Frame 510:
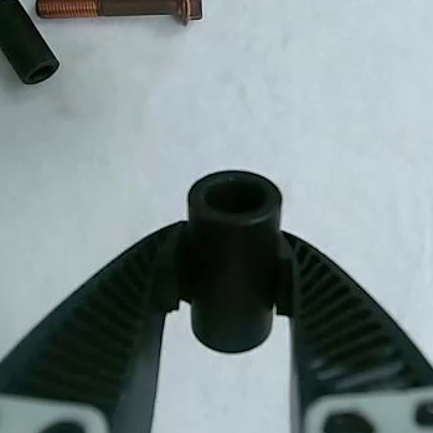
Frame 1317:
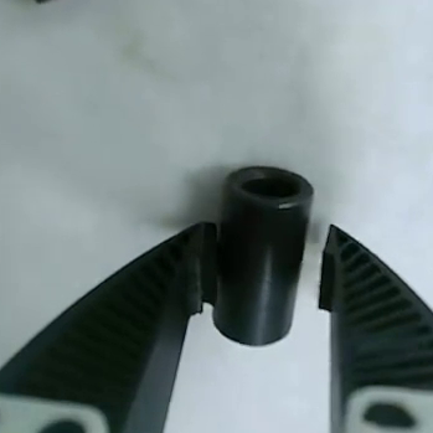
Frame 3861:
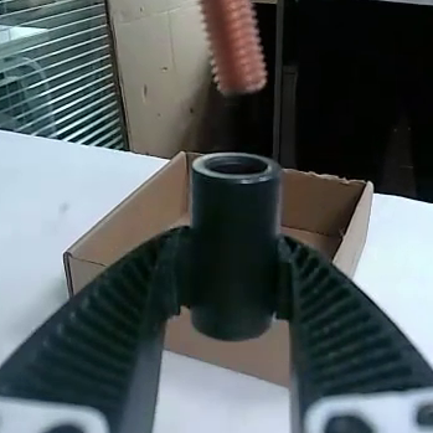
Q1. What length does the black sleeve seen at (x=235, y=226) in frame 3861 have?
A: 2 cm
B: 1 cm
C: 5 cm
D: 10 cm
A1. C

